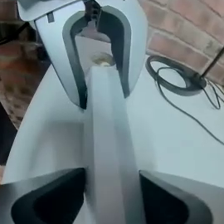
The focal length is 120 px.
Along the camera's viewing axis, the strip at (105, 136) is 0.100 meters out.
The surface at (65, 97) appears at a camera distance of 0.167 meters.
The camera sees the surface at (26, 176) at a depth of 0.099 meters.
